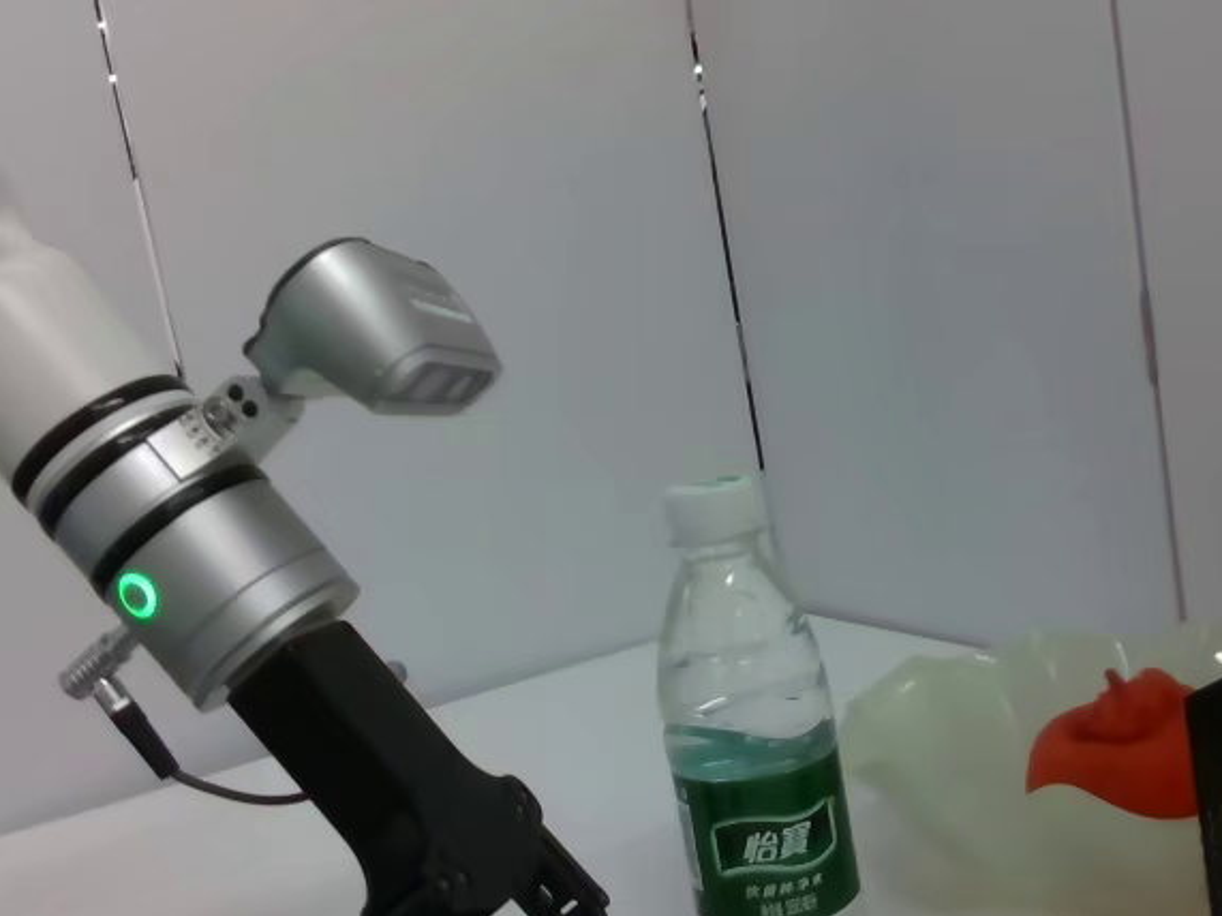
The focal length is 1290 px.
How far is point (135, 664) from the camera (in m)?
0.830
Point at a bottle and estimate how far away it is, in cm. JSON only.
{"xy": [747, 707], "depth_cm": 43.3}
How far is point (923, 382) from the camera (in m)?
0.828
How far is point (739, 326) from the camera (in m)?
1.011
